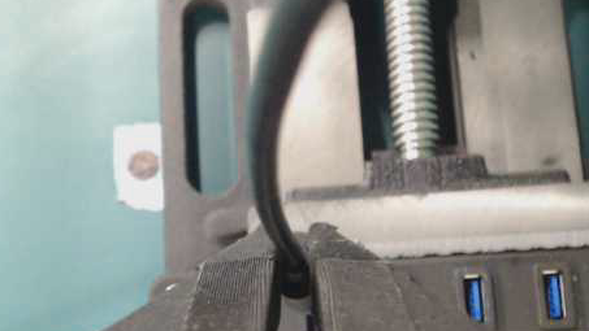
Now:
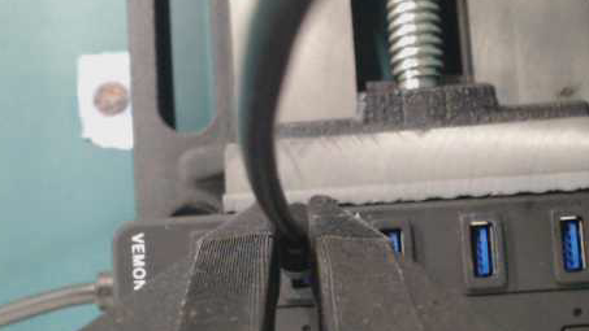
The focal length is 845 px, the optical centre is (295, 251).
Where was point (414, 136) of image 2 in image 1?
[413, 200]
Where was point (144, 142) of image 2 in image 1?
[173, 203]
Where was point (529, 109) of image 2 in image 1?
[515, 177]
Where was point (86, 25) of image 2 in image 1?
[121, 100]
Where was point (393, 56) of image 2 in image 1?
[395, 130]
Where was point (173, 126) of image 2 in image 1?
[199, 190]
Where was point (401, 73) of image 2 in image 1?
[402, 145]
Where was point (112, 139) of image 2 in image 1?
[144, 202]
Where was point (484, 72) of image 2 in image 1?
[475, 144]
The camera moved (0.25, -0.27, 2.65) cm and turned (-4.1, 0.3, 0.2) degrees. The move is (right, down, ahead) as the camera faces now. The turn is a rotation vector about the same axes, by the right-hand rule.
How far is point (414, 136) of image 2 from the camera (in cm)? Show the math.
Match in image 1: (413, 200)
Lens distortion: small
Without the rotation = (413, 200) rotated by (4.1, -0.3, -0.2) degrees = (409, 139)
Disparity in x = 409 - 414 = -5 px, too small to triangulate
Depth ≈ 19.8 cm
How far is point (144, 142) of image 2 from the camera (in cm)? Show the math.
Match in image 1: (173, 203)
Lens distortion: small
Without the rotation = (173, 203) rotated by (4.1, -0.3, -0.2) degrees = (167, 142)
Disparity in x = 167 - 144 = 23 px
Pixels from centre = 167 - 295 = -128 px
Depth = (focal length * move right - pixels from centre * move ahead) / disparity = (845 * 0.25 - (-128) * 2.65) / 23 = (211.25 - (-339.2)) / 23 = 550.45 / 23 = 23.9 cm
